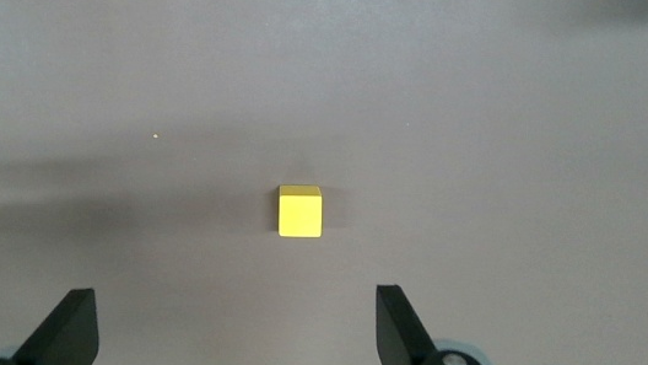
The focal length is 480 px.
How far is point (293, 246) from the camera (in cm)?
61.1
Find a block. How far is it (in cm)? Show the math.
Position in the image: (300, 211)
Endpoints: (300, 184), (300, 237)
Span in pixels = 237 - 184 = 53 px
Actual span ~ 6.3 cm
Depth = focal length * actual span / span in pixels = 480 * 6.3 / 53 = 57.1 cm
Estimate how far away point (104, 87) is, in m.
0.59
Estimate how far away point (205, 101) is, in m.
0.59
